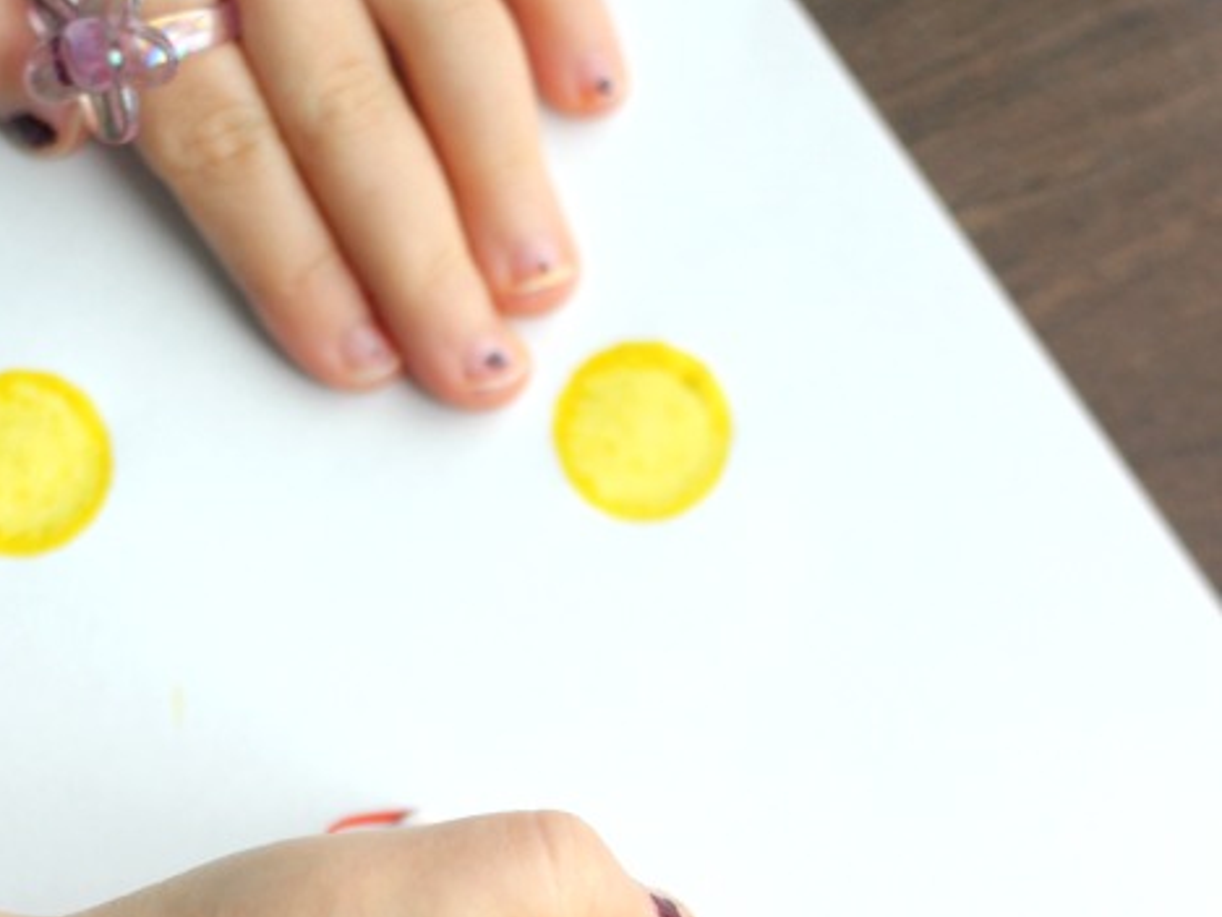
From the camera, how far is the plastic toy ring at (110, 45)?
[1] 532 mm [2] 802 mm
[1]
